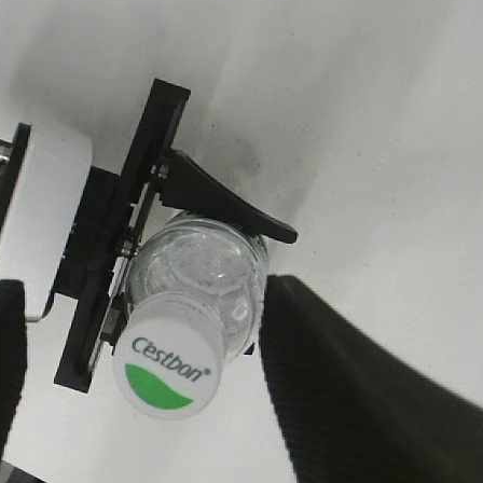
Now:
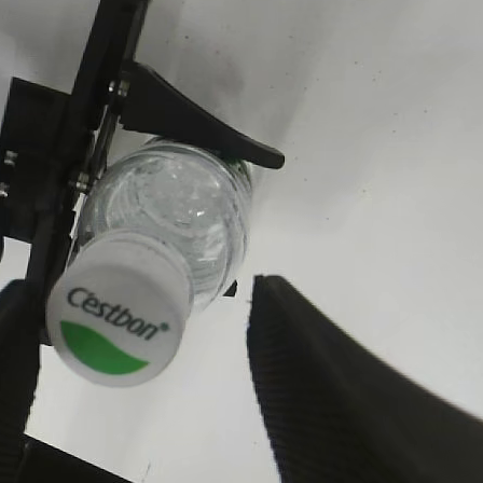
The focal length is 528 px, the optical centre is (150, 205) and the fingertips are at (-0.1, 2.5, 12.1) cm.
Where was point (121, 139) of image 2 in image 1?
[154, 211]
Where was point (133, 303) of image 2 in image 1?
[182, 351]
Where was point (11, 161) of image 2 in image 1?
[72, 230]
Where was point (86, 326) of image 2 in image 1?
[146, 368]
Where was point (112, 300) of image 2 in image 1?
[167, 348]
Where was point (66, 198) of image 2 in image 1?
[111, 262]
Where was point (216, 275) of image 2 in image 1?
[241, 333]
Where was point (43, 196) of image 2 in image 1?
[94, 260]
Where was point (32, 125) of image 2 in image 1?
[88, 200]
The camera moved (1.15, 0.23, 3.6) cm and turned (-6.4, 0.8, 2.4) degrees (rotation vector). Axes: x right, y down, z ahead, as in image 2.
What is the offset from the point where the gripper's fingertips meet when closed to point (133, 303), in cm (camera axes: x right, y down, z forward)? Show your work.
Match in image 1: (182, 351)
Lens distortion: small
Corrected for the turn = (182, 351) rotated by (6.4, -0.8, -2.4) degrees = (179, 288)
Shift in x = 179 - 133 = 46 px
Pixels from centre = 179 - 150 = 29 px
Depth = (focal length * move right - pixels from centre * move ahead) / shift = (528 * 1.15 - 29 * 3.6) / 46 = (607.2 - 104.4) / 46 = 502.8 / 46 = 10.9 cm
Right of the camera = (x - centre x) * depth / focal length = (133 - 150) * 10.9 / 528 = -0.4 cm
Down from the camera = (y - centre y) * depth / focal length = (303 - 205) * 10.9 / 528 = 2.0 cm
From the fingertips = (right, down, depth) - fingertips = (-0.4, 2.0, 10.9) - (-0.1, 2.5, 12.1) = (-0.3, -0.5, -1.2) cm
Between the fingers? yes
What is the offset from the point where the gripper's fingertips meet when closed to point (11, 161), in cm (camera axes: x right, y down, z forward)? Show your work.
Match in image 1: (72, 230)
Lens distortion: small
Corrected for the turn = (72, 230) rotated by (6.4, -0.8, -2.4) degrees = (64, 174)
Shift in x = 64 - 11 = 53 px
Pixels from centre = 64 - 150 = -86 px
Depth = (focal length * move right - pixels from centre * move ahead) / shift = (528 * 1.15 - (-86) * 3.6) / 53 = (607.2 - (-309.6)) / 53 = 916.8 / 53 = 17.3 cm
Right of the camera = (x - centre x) * depth / focal length = (11 - 150) * 17.3 / 528 = -4.6 cm
Down from the camera = (y - centre y) * depth / focal length = (161 - 205) * 17.3 / 528 = -1.4 cm
From the fingertips = (right, down, depth) - fingertips = (-4.6, -1.4, 17.3) - (-0.1, 2.5, 12.1) = (-4.5, -3.9, 5.2) cm
Between the fingers? no
